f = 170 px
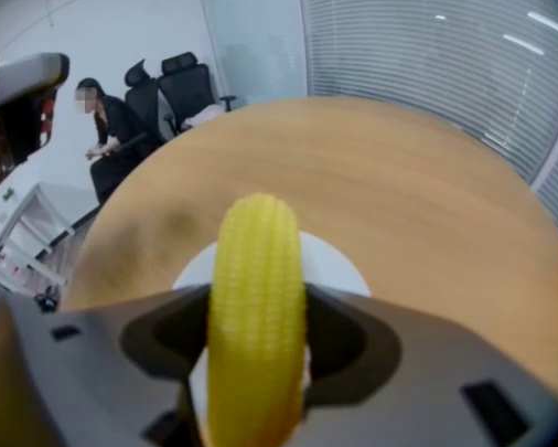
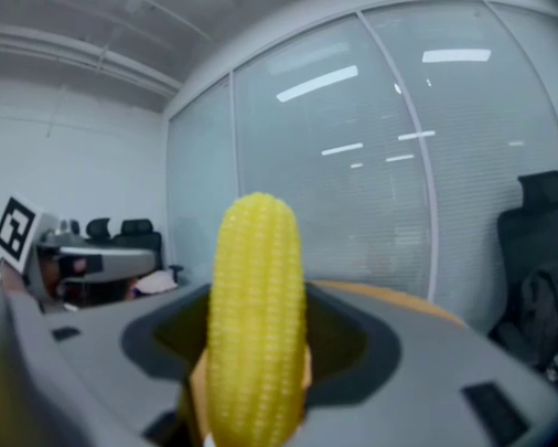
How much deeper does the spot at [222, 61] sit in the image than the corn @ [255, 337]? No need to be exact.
1033 mm.
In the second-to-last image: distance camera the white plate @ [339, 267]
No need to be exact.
123 mm.
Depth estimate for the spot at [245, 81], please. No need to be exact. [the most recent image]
1004 mm.
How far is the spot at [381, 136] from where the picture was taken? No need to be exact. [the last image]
685 mm.
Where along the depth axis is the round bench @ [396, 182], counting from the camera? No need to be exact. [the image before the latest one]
201 mm.
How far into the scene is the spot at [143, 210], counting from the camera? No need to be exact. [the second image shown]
1497 mm.
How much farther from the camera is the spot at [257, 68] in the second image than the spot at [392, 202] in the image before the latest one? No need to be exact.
765 mm.
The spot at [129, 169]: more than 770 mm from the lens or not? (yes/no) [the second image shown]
Yes.
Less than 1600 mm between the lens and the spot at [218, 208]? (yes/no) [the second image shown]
Yes.
